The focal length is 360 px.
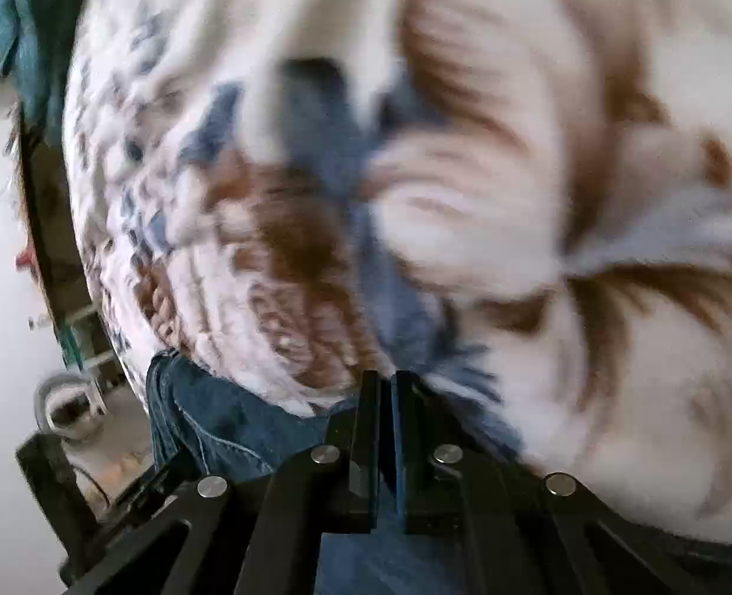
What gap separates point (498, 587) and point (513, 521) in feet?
0.05

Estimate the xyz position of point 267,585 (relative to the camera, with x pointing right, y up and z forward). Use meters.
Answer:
(-0.016, -0.046, 0.043)

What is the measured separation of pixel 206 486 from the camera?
67mm

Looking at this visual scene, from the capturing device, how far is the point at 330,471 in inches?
2.92

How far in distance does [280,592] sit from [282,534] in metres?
0.01

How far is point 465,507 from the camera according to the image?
0.06m

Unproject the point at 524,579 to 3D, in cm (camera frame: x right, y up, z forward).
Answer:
(2.5, -4.5, 4.0)

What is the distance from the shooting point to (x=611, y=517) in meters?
0.05

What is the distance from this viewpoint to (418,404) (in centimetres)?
10.2

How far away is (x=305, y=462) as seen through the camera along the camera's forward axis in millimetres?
76

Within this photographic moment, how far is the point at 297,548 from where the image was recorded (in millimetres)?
52

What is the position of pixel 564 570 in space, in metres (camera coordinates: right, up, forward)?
(0.034, -0.049, 0.043)

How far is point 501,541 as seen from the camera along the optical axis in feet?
0.16

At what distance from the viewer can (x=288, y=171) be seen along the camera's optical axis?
11.9cm

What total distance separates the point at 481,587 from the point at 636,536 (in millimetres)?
34
